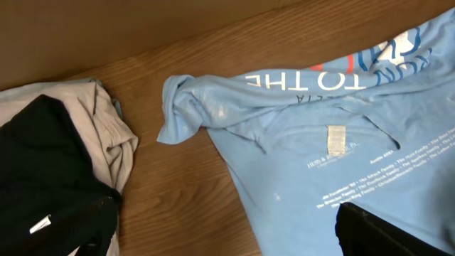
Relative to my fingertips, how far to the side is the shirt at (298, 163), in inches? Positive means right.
4.4
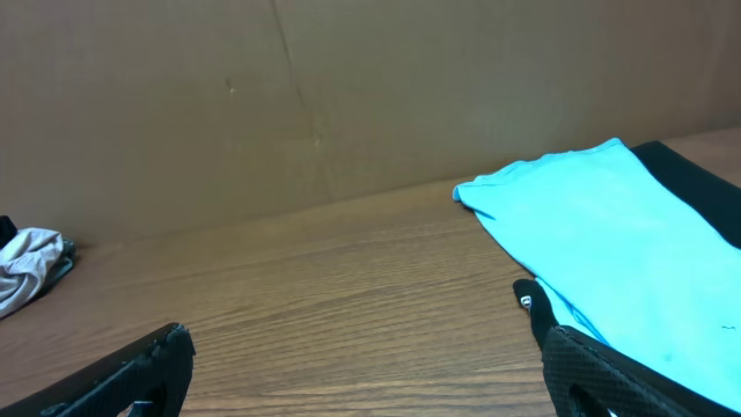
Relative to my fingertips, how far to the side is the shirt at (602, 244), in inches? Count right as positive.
9.2
